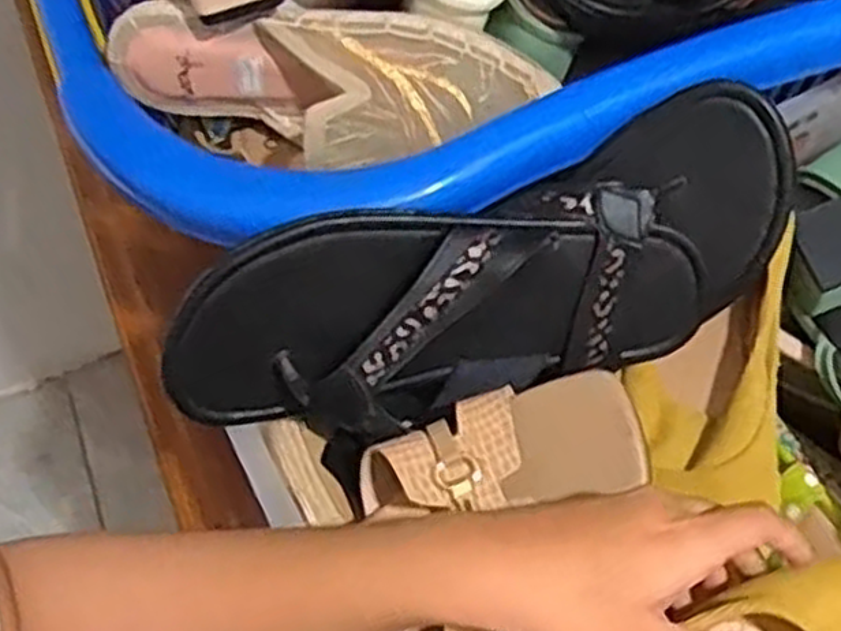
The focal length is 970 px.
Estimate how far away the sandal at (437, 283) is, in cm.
46.9
